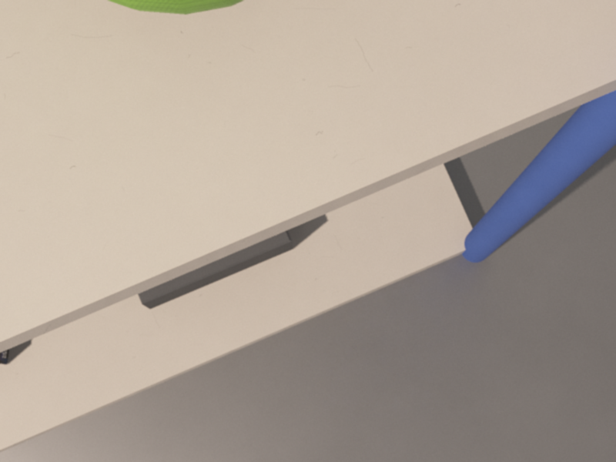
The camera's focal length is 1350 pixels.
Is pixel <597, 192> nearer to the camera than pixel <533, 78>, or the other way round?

Pixel <533, 78>

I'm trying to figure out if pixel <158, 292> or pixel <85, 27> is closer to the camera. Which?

Pixel <85, 27>

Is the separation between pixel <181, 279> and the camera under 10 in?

Nope

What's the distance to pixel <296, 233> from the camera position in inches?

Approximately 23.1 in

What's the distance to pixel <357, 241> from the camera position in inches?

Approximately 23.1 in

